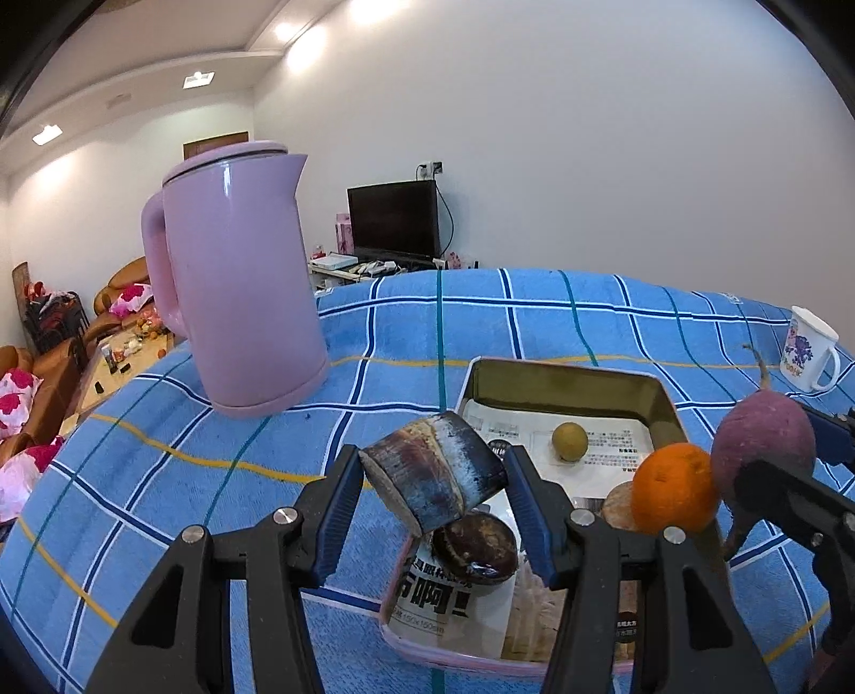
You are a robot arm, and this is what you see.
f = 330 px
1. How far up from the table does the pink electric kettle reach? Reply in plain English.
Its top is 0.211 m up.
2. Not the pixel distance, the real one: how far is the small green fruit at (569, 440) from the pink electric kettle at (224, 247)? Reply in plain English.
I get 0.281 m.
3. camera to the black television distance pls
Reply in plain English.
Approximately 1.821 m.
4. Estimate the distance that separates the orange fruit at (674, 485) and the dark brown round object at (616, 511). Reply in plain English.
Looks like 0.040 m.
